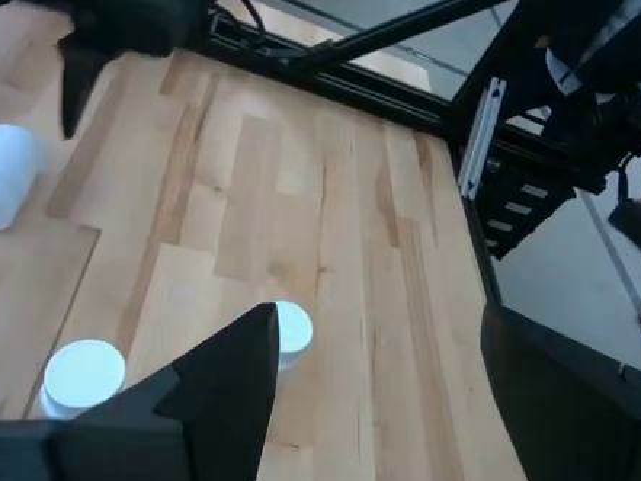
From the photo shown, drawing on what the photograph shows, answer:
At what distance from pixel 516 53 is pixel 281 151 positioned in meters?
0.301

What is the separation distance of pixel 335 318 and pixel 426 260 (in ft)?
0.449

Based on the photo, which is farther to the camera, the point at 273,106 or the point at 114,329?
the point at 273,106

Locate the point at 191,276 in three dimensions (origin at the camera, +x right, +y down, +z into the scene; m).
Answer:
(-0.099, 0.028, 0.367)

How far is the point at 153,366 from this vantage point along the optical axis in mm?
316

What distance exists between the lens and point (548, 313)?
5.800 feet

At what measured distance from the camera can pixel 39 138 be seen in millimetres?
393

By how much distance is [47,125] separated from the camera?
0.407 meters

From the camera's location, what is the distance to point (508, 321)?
9.3cm

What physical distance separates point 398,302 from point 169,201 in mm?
221

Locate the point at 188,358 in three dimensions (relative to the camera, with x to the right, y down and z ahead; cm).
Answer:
(-2.2, 1.9, 7.8)

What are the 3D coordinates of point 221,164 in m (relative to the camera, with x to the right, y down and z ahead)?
(-0.094, -0.072, 0.454)

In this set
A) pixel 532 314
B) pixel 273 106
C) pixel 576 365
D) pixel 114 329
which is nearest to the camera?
pixel 576 365

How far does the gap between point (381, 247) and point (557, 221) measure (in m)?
2.029

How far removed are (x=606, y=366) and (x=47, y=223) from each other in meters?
0.373

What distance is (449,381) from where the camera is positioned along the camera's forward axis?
0.397 metres

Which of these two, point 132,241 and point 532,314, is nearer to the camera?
point 132,241

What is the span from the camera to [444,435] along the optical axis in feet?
1.190

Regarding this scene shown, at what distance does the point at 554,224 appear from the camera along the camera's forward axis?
2.160 meters

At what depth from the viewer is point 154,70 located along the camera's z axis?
0.502 metres

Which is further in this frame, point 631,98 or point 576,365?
point 631,98

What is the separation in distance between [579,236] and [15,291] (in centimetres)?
236.4

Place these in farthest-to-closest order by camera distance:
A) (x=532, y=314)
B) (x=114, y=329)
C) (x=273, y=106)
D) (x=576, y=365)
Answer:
(x=532, y=314) → (x=273, y=106) → (x=114, y=329) → (x=576, y=365)
